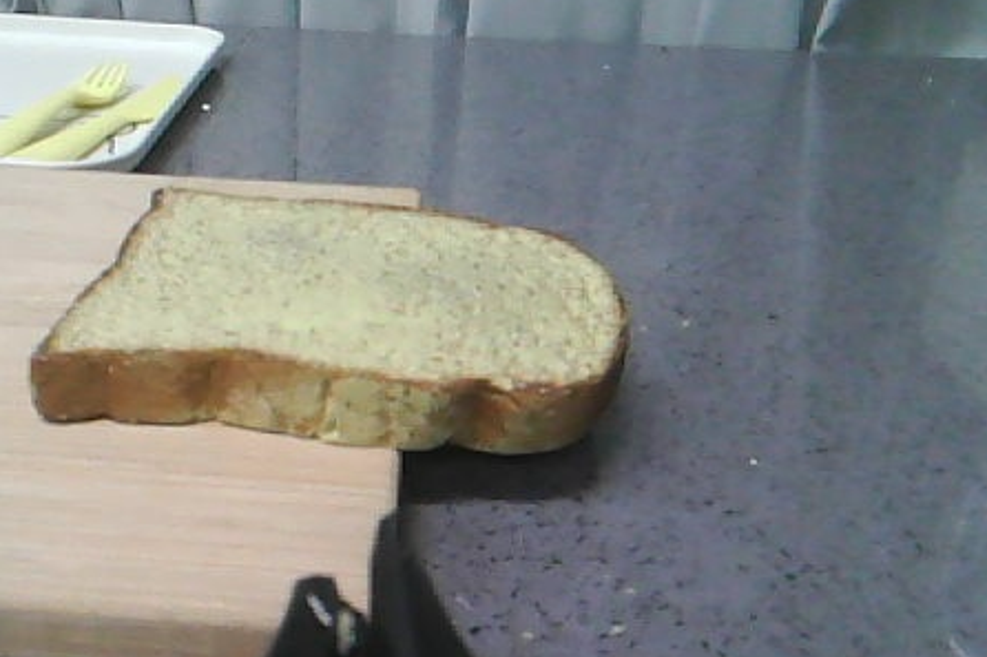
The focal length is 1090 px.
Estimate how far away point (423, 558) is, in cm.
24.7
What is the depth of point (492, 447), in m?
0.26
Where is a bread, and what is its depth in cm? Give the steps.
Pixel: (337, 321)
Edge pixels: (76, 300), (626, 346)
Size in the image = sqrt((626 - 76)^2 + (346 - 300)^2) = 552 px
Real size ≈ 14.0 cm
Depth = focal length * real size / size in the image = 1090 * 14.0 / 552 = 27.6 cm
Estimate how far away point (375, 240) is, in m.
0.33
